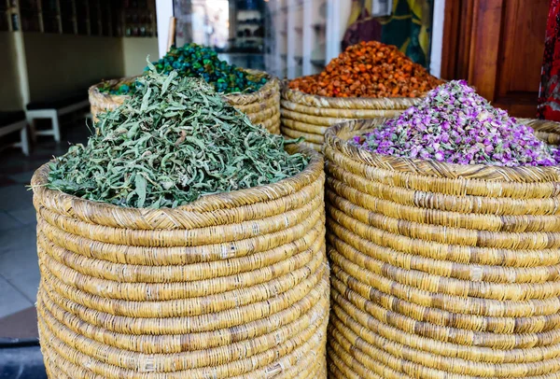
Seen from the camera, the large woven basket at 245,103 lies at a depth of one hundred eighty-five centimetres.
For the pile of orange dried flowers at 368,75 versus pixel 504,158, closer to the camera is pixel 504,158.
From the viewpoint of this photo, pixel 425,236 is one hundred thirty-one centimetres away.
